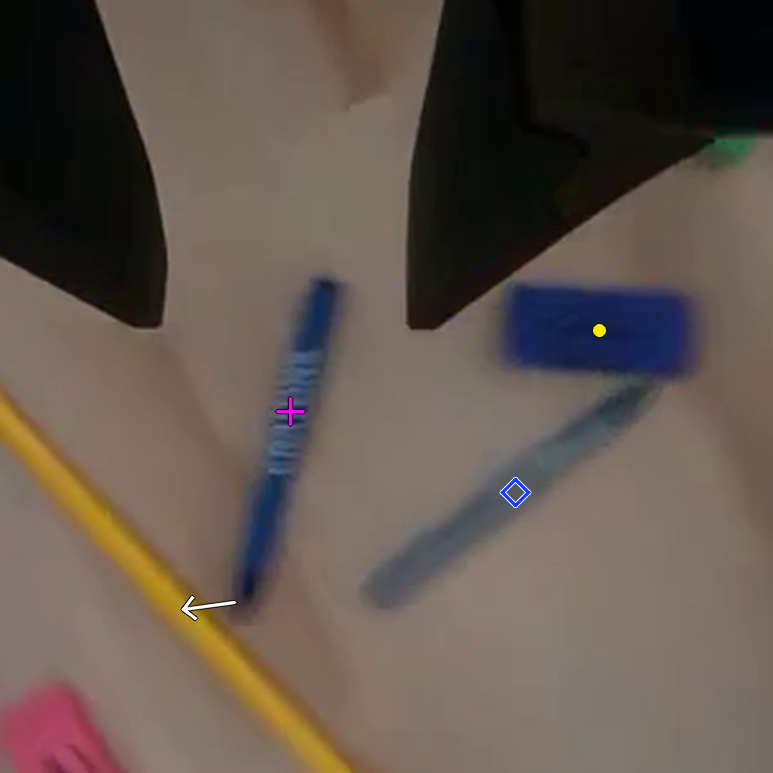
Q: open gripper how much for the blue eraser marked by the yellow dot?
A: I'd say 2.0cm.
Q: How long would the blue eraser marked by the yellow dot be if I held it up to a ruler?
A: 4.8cm or so.
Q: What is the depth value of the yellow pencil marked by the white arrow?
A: Depth: 20.4cm.
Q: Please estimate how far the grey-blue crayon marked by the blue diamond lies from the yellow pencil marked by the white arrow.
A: It's about 8.8cm.
